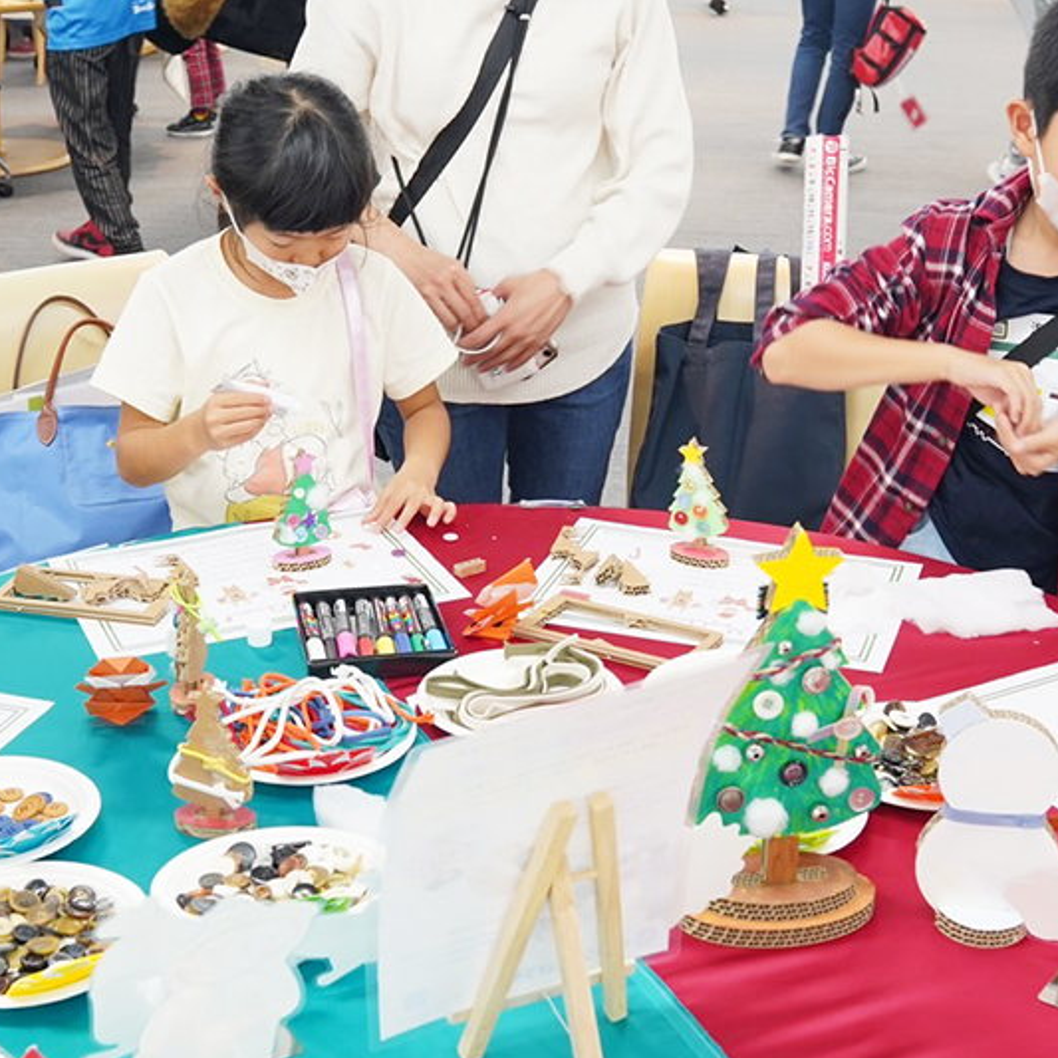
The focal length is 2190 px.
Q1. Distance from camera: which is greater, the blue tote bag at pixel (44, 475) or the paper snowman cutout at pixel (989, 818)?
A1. the blue tote bag

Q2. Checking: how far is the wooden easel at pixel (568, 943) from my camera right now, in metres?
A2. approximately 1.446 m

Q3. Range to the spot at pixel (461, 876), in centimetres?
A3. approximately 143.2 cm

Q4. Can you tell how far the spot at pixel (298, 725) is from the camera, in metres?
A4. approximately 1.842 m

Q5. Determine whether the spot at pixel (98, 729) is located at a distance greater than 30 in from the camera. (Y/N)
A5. Y

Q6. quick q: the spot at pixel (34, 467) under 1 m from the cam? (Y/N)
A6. N

